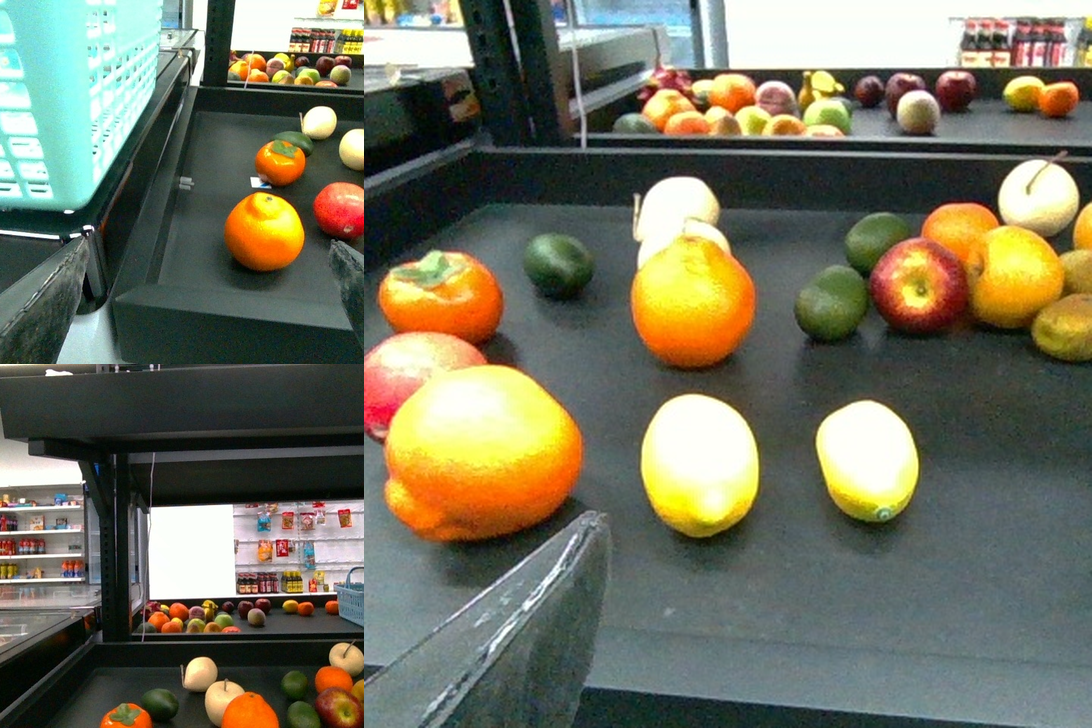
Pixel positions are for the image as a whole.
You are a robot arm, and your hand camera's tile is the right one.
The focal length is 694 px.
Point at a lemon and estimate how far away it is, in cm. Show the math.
Position in the image: (700, 462)
Edges: (641, 466), (759, 466)
Size in the image = 759 − 641 = 118 px
True size ≈ 6.7 cm
Depth = focal length × true size / size in the image = 694 × 6.7 / 118 = 39.4 cm
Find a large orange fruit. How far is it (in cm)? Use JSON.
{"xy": [484, 452], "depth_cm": 35.9}
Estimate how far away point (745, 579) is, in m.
0.373
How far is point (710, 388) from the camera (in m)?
0.554
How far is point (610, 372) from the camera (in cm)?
57.5
